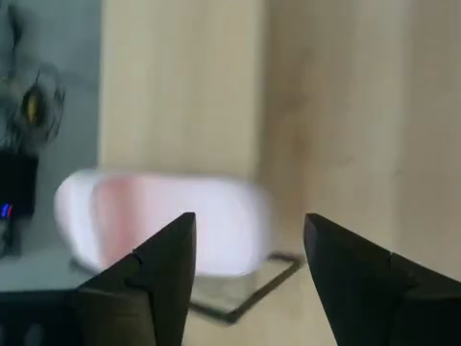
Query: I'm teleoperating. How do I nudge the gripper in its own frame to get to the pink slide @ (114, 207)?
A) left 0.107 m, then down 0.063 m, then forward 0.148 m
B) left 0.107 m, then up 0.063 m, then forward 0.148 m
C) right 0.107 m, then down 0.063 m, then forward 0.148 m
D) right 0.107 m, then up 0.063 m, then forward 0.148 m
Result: A
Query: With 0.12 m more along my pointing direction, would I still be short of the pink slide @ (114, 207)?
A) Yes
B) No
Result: A
